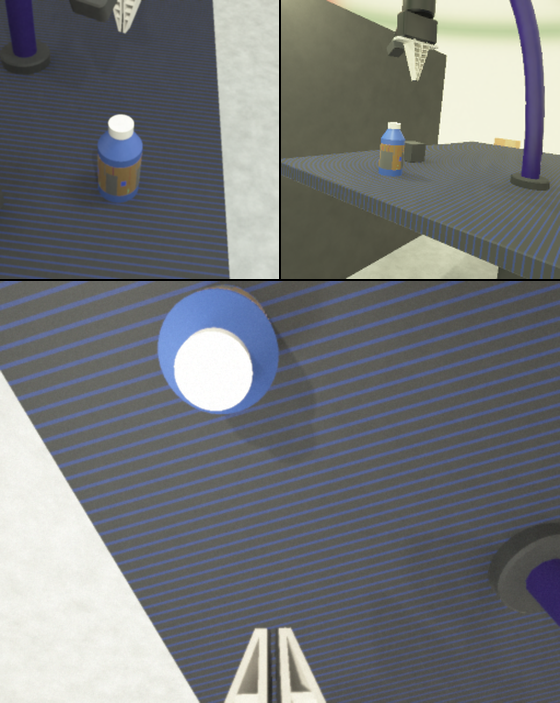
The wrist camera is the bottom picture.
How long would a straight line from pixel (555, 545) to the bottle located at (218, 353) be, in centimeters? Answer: 33.3 centimeters
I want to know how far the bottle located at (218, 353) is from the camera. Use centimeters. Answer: 15.6 centimeters
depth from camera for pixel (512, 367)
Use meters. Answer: 0.291 meters
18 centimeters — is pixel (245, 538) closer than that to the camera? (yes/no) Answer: No
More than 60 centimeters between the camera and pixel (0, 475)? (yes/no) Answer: Yes
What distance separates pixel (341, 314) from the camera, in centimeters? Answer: 26.6 centimeters
